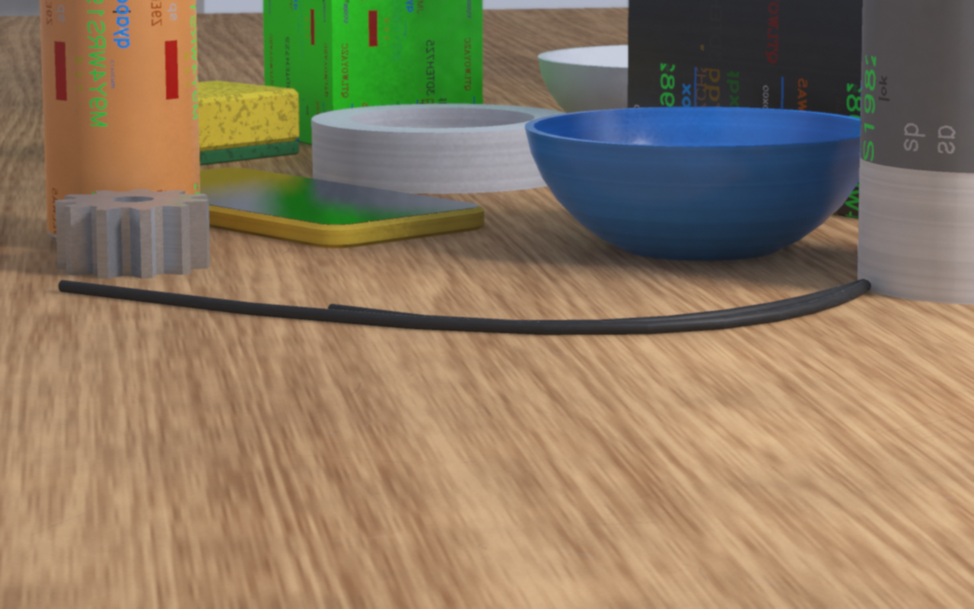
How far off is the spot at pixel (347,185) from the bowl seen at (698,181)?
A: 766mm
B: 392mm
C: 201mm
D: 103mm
C
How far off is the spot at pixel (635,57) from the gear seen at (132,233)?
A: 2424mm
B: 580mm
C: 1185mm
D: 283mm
D
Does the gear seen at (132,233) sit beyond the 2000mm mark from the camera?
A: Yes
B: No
B
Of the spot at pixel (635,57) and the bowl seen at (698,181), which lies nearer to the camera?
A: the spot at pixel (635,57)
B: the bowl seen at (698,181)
B
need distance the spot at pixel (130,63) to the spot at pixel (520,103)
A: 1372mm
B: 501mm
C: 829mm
B
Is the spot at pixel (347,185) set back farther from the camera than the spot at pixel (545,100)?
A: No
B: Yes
A
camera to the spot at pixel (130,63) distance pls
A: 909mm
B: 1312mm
A
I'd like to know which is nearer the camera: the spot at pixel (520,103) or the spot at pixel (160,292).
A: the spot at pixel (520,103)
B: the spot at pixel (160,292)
B
